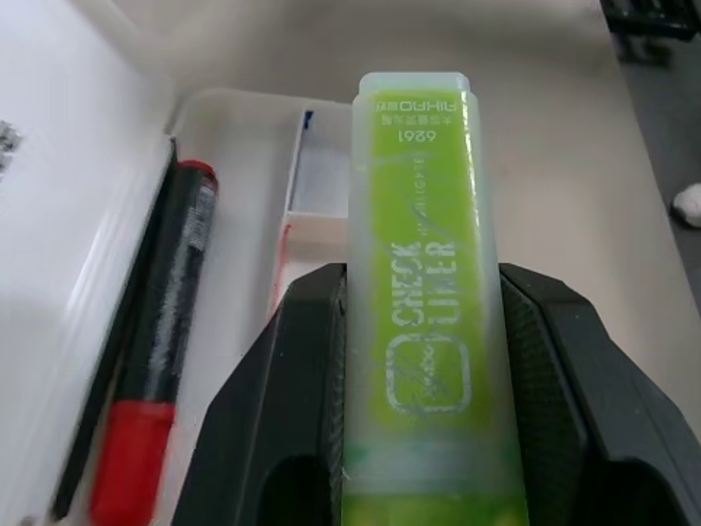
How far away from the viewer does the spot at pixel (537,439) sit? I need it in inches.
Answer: Approximately 2.8 in.
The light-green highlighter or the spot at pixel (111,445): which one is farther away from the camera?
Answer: The spot at pixel (111,445).
